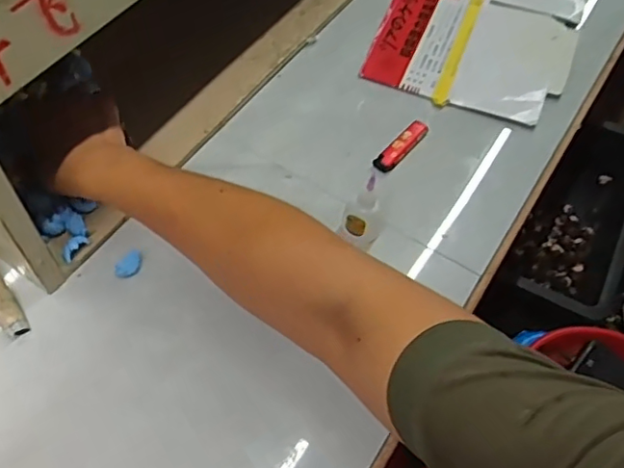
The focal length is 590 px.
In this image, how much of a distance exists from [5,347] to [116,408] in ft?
0.38

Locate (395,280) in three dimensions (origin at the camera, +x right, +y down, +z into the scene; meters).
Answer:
(0.053, 0.030, 0.385)

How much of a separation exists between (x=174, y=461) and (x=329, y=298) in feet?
0.65

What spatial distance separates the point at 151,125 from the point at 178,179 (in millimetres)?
303

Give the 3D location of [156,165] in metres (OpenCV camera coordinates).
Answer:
(-0.127, -0.056, 0.471)

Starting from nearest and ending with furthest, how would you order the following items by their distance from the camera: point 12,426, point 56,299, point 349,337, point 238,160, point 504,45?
1. point 349,337
2. point 12,426
3. point 56,299
4. point 238,160
5. point 504,45

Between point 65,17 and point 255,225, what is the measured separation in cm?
18.7

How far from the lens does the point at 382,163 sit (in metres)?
0.62

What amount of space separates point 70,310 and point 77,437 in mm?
113

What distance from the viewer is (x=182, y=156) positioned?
613 millimetres

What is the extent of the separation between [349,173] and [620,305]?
0.93 metres

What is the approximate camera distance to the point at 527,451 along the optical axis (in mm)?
290

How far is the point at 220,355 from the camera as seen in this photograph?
50.8 cm

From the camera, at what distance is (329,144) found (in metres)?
0.65

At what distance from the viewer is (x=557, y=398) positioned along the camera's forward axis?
11.90 inches

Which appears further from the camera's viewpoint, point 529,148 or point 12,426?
point 529,148

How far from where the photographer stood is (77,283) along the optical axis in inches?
20.89

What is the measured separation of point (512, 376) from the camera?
1.041 feet

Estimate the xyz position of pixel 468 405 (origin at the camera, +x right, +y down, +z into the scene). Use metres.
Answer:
(0.082, 0.090, 0.315)

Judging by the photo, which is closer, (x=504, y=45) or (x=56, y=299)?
(x=56, y=299)

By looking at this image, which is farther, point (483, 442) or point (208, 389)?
point (208, 389)

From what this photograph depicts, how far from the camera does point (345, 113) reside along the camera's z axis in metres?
0.66

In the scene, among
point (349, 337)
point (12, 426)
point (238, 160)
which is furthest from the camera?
point (238, 160)
